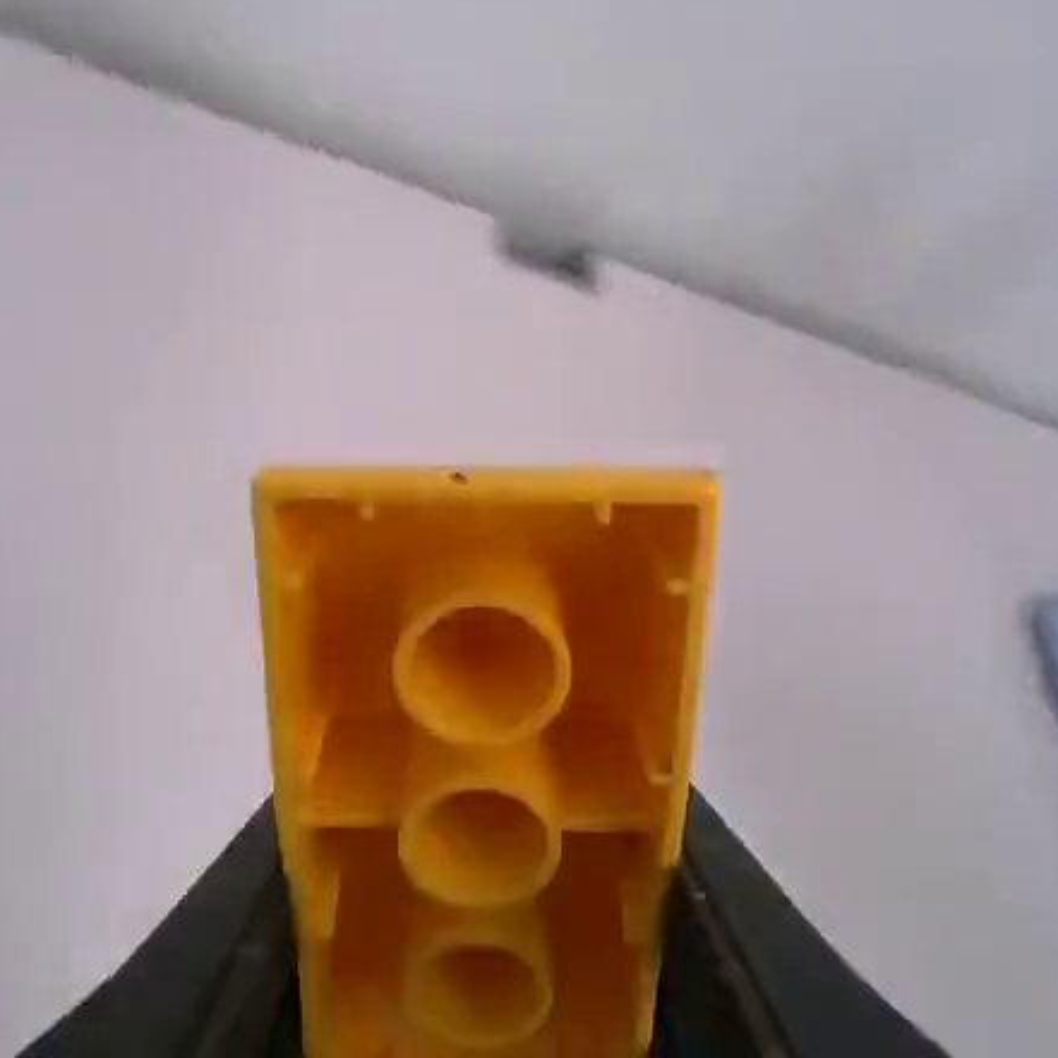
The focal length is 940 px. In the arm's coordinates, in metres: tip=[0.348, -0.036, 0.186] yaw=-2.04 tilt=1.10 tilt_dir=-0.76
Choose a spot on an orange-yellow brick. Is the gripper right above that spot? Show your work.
Orange-yellow brick: pixel (493, 783)
Going straight down, the gripper lands at: (481, 831)
Gap right in the image ≈ -0.010 m
Gap up in the image ≈ -0.002 m
Image right, in the arm's axes = (cos(yaw), sin(yaw)) = (cos(-2.04), sin(-2.04)) = (-0.452, -0.892)
Image up, in the arm's axes = (-sin(yaw), cos(yaw)) = (0.892, -0.452)
Move = gap right × image right + gap up × image up = -0.010 × (-0.452, -0.892) + (-0.002) × (0.892, -0.452) = (0.003, 0.010) m
Goal = tip + move = (0.348, -0.036) + (0.003, 0.010) = (0.351, -0.026) m
Distance to move = √(0.003² + 0.010²) = 0.010 m
Lined up (within 0.02 m)? 0.010 < 0.02, so yes
